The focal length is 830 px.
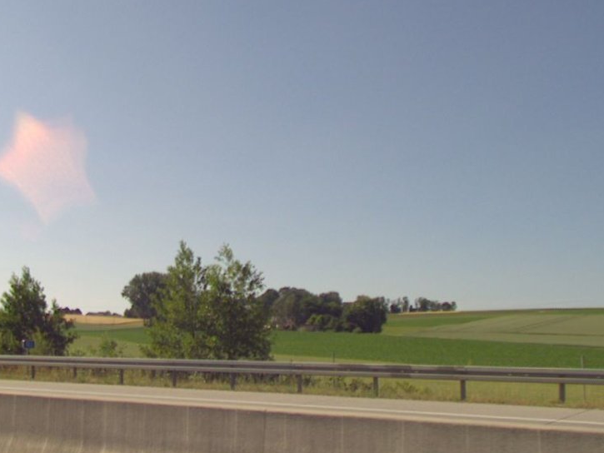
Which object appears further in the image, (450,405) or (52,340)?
(52,340)

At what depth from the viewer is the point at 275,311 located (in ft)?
93.8

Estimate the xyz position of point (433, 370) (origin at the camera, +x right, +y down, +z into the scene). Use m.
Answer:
(2.87, 3.17, 19.43)

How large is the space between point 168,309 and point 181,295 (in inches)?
34.9

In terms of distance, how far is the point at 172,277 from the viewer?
2889 centimetres

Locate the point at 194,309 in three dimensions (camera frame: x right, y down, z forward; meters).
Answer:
(-3.64, 2.72, 28.32)

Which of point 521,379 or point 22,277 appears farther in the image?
point 22,277

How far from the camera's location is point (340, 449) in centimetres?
663

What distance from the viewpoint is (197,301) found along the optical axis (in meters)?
29.2

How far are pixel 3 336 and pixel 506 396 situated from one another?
2098 cm

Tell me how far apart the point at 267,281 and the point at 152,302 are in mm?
4024

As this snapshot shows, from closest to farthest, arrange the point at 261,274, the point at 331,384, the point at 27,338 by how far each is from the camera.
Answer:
the point at 331,384 → the point at 261,274 → the point at 27,338

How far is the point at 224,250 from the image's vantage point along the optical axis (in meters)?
28.9

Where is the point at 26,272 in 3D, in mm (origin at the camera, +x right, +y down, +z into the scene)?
(-12122, 1864, 35419)

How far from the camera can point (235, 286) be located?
93.5 ft

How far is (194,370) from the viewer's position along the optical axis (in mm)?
22433

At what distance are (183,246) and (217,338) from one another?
3.82 m

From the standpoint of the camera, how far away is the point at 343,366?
20.4 m

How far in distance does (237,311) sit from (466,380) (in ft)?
34.5

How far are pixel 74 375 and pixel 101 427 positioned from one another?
17.9m

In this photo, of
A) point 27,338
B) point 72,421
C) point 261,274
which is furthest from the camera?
point 27,338

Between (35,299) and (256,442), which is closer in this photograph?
(256,442)

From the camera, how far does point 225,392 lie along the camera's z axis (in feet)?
71.1
